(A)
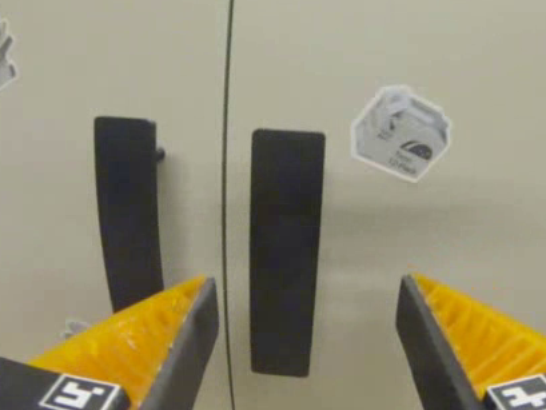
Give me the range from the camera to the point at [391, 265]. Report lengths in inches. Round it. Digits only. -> 9
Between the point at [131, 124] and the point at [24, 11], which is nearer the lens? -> point at [131, 124]
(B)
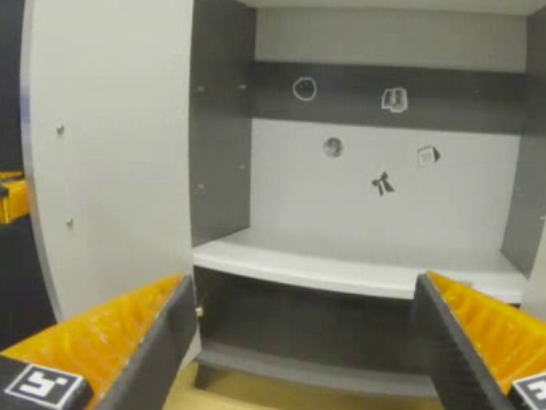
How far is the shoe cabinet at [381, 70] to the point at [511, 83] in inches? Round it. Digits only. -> 10
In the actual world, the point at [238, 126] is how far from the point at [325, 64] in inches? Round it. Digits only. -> 8
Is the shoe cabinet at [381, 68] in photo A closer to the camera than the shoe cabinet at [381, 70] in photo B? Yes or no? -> yes
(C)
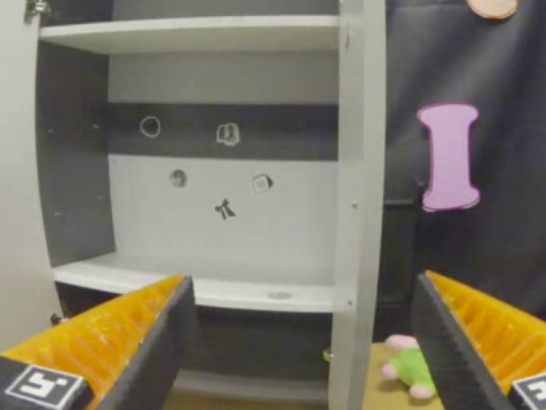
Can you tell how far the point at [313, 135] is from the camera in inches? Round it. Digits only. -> 33
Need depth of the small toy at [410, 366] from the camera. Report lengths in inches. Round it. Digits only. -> 29
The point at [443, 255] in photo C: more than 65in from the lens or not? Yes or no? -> no
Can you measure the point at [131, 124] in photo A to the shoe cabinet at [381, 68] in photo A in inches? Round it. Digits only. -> 5
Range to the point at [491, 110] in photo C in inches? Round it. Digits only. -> 37
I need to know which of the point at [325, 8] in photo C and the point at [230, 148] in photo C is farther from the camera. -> point at [230, 148] in photo C
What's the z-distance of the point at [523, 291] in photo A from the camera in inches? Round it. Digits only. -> 8
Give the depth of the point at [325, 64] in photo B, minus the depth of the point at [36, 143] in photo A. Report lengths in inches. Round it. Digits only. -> 21
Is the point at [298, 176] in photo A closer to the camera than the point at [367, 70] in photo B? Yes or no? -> yes
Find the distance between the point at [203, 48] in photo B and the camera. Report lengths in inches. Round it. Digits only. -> 23
